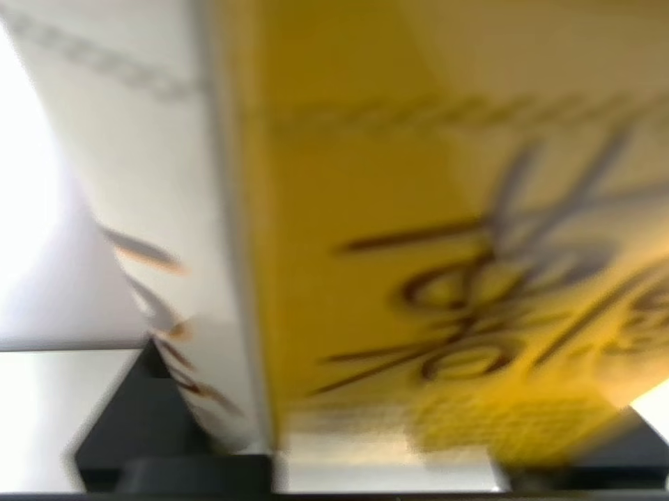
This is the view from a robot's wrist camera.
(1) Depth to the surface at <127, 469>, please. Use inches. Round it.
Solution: 3
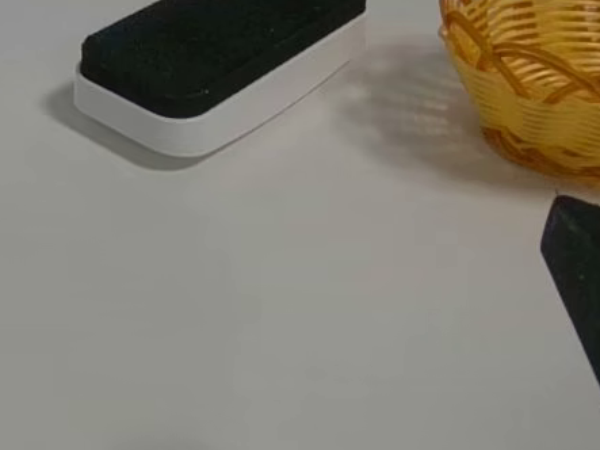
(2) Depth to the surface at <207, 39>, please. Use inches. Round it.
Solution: 13
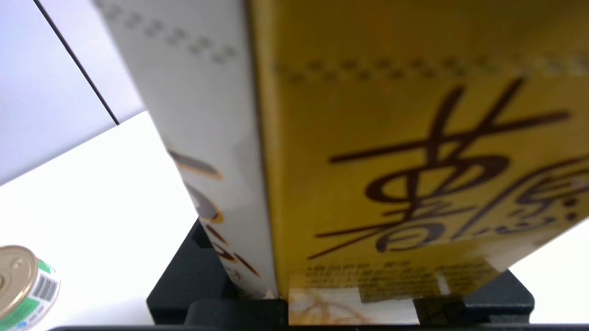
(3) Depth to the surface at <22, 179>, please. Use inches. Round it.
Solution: 13
